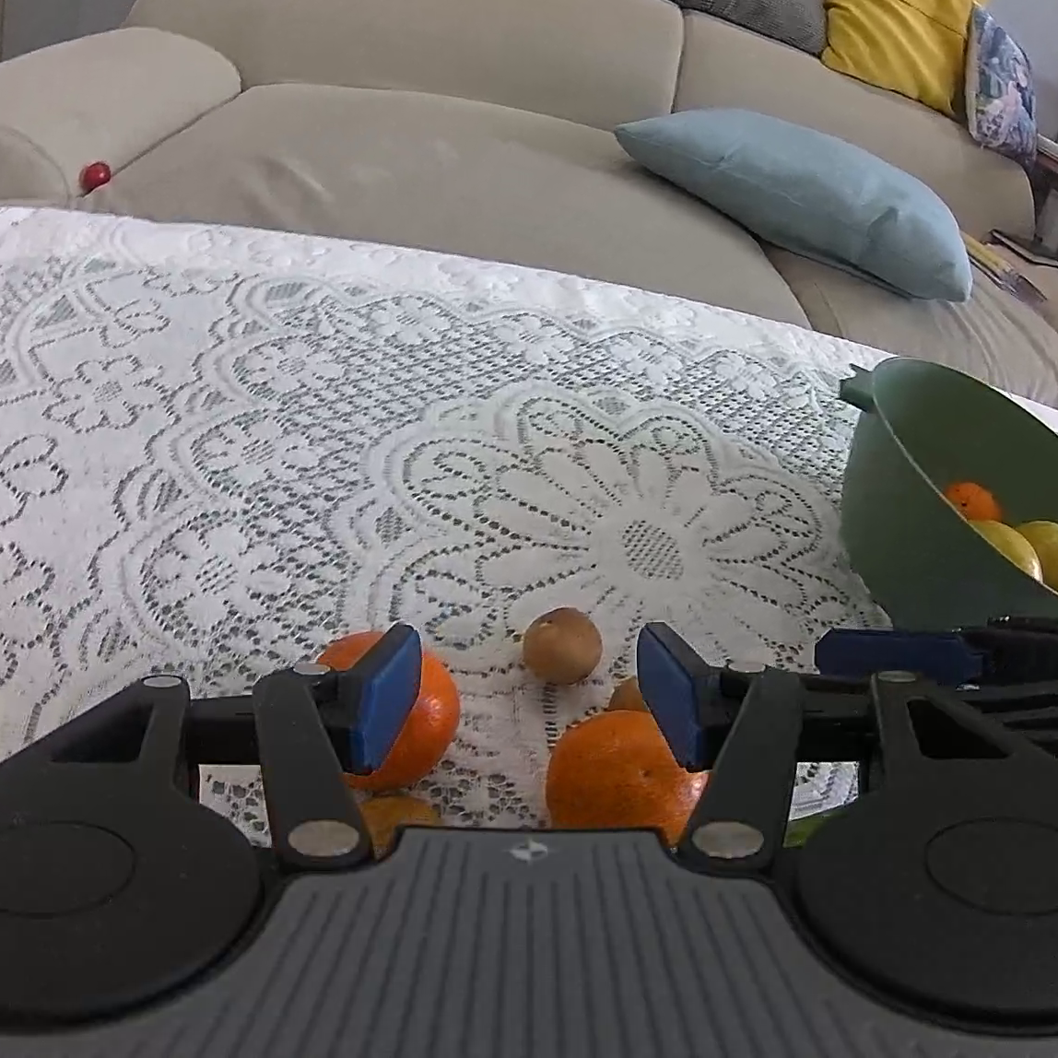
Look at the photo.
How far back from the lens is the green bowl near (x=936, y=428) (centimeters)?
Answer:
Looks like 36.2 cm.
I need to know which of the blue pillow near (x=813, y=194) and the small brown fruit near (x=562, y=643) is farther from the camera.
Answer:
The farther one is the blue pillow.
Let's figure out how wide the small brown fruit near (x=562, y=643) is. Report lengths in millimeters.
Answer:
Around 27 mm across.
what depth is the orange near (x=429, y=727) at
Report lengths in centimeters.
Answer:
It's 17.8 cm away.
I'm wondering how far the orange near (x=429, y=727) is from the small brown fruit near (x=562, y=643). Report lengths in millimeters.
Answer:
About 61 mm, straight-line.
